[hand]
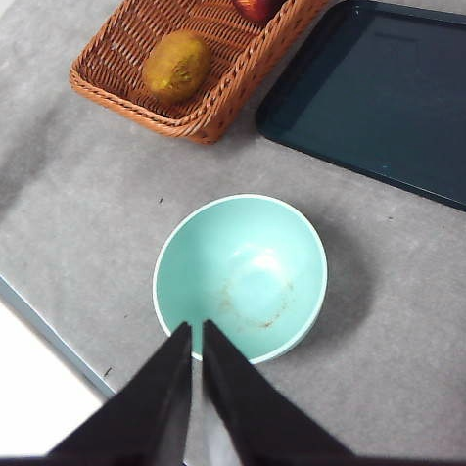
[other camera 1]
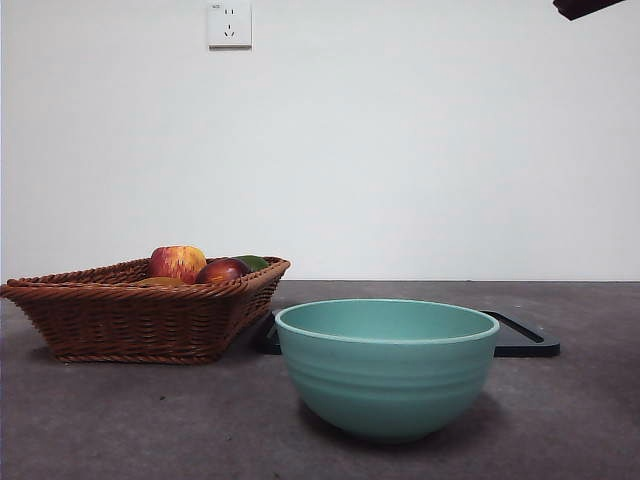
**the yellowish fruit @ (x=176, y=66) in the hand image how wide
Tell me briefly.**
5.6 cm

